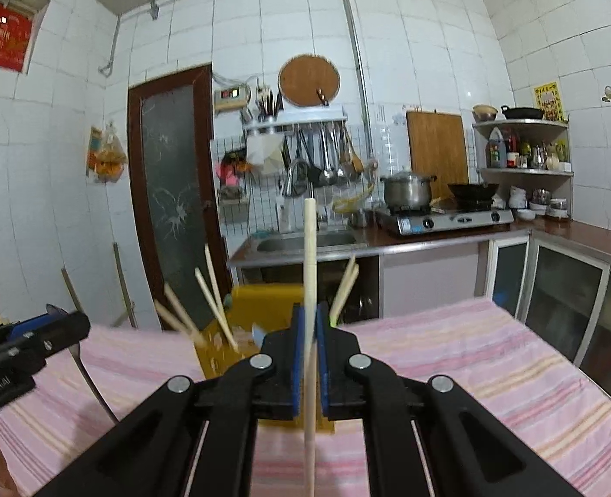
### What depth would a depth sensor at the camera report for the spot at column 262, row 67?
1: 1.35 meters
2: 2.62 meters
1

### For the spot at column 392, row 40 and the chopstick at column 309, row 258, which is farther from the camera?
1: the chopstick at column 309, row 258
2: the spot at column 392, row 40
2

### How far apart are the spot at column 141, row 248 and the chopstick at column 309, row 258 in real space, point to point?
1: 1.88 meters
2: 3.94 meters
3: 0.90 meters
1

